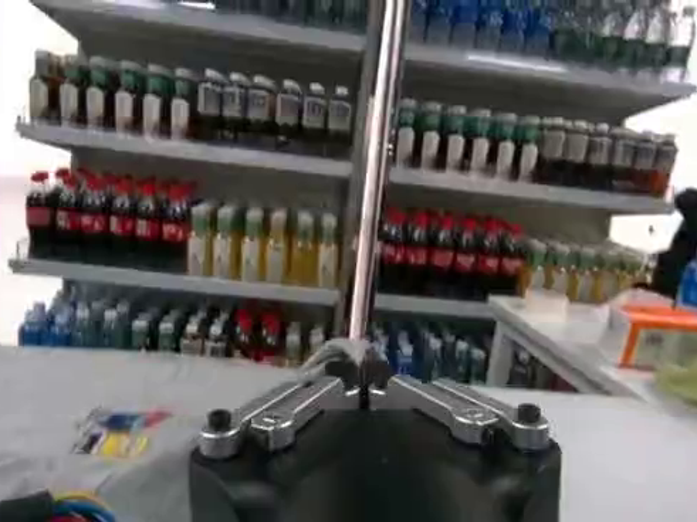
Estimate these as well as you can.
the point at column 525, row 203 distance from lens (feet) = 5.5
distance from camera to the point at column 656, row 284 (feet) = 3.8
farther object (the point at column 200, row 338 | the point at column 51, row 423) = point at column 200, row 338
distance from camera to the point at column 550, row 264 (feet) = 4.6
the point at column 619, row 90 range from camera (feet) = 4.6
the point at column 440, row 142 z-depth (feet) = 4.5
